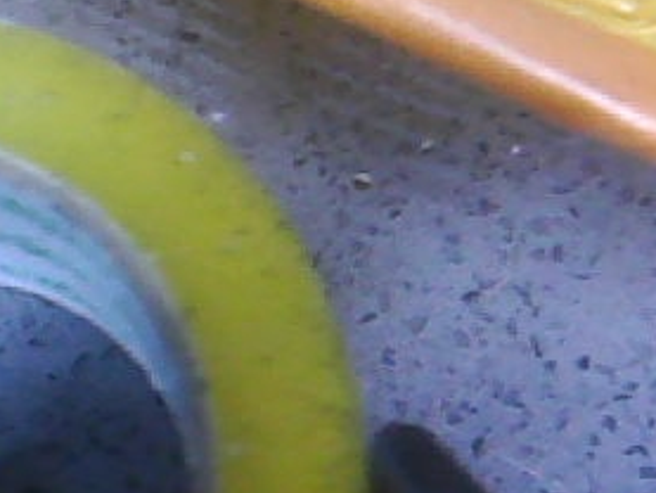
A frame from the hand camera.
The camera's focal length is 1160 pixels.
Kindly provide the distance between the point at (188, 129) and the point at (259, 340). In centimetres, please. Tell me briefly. ~2.5 cm
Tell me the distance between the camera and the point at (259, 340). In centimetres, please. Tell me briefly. Approximately 11.5 cm.
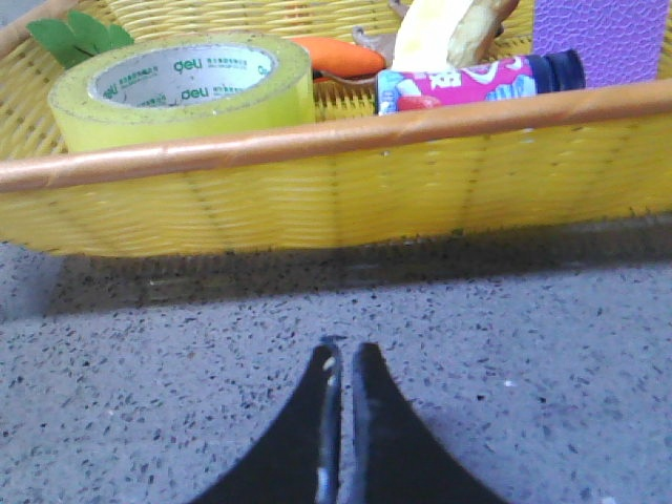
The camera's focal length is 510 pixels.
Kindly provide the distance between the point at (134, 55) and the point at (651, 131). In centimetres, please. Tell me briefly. ~22.4 cm
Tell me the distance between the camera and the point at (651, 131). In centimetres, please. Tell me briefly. Approximately 15.0 cm.
